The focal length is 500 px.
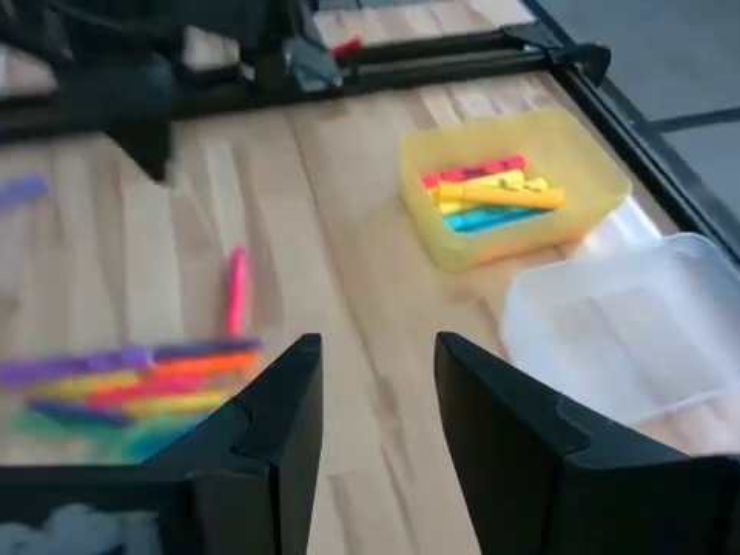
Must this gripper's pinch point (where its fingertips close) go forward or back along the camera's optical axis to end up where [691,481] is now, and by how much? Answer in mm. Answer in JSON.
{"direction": "back", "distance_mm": 66}

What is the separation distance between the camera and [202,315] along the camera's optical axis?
0.423 metres

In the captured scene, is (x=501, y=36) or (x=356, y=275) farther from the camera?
(x=501, y=36)

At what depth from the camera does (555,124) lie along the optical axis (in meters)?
0.527

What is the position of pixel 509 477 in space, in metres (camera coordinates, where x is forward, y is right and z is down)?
(0.078, 0.021, 0.030)

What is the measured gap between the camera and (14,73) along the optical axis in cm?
58.0

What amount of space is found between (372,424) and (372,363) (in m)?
0.051

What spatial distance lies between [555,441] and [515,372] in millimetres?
24

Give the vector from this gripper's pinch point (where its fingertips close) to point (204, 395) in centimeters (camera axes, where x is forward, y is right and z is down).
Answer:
(27.1, -13.2, 7.3)

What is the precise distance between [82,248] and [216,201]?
5.17 inches

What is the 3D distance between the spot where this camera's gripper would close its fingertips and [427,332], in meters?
0.328

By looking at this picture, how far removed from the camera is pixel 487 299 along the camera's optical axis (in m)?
0.457

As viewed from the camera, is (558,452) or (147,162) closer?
(558,452)

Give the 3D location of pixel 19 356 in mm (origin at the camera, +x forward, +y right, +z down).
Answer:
(386, -282, 64)

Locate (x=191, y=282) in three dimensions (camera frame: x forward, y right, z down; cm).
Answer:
(44.0, -15.9, 0.5)

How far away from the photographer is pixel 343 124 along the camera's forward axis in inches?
22.66

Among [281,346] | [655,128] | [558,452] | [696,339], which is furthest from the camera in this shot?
[655,128]

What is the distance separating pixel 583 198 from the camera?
0.506 m

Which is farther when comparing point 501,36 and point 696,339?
point 501,36

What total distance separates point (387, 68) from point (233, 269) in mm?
337

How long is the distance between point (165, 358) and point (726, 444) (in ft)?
1.445

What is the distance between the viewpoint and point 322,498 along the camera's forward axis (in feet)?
1.155

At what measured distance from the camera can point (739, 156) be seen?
1.954 meters

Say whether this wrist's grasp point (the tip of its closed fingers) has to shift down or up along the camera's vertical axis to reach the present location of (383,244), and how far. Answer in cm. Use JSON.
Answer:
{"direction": "up", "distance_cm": 4.9}

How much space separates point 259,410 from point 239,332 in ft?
1.175

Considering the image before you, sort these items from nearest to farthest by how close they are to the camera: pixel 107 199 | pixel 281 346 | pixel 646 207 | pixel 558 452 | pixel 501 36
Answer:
pixel 558 452 → pixel 281 346 → pixel 107 199 → pixel 646 207 → pixel 501 36

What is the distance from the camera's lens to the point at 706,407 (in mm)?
417
